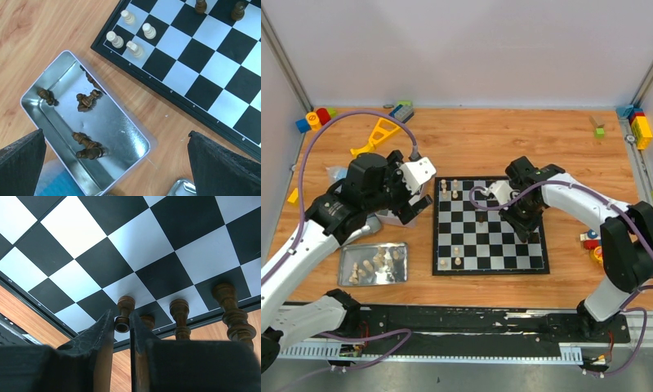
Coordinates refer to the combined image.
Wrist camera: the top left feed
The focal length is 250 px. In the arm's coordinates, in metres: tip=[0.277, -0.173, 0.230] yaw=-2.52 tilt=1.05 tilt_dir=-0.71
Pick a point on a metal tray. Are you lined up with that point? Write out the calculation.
Metal tray: pixel (115, 118)
Spot straight below the gripper: (173, 135)
Offset right in the picture ≈ -0.086 m
Offset up in the picture ≈ 0.024 m
Picture right, in the arm's axes = (cos(yaw), sin(yaw)) = (cos(-2.52), sin(-2.52)) = (-0.813, -0.582)
Picture up, in the arm's axes = (-sin(yaw), cos(yaw)) = (0.582, -0.813)
Move = offset right × picture right + offset up × picture up = -0.086 × (-0.813, -0.582) + 0.024 × (0.582, -0.813) = (0.084, 0.031) m
Goal = tip + move = (0.277, -0.173) + (0.084, 0.031) = (0.361, -0.142) m
Length of the move = √(0.084² + 0.031²) = 0.090 m
Lined up (within 0.02 m)? 0.090 ≥ 0.02, so no
